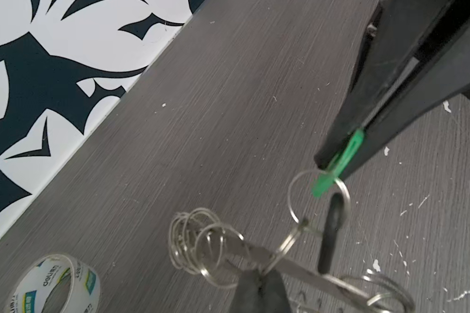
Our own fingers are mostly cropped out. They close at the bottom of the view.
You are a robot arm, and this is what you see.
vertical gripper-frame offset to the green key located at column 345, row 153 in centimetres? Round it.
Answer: The gripper's vertical error to the green key located at column 345, row 153, expressed in its own frame, is 3 centimetres up.
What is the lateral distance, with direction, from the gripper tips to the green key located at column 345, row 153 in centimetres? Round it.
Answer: Lining my fingers up with the green key located at column 345, row 153 takes a sideways move of 3 centimetres to the right.
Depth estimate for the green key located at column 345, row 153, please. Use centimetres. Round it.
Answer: From where the picture was taken, the green key located at column 345, row 153 is about 10 centimetres away.
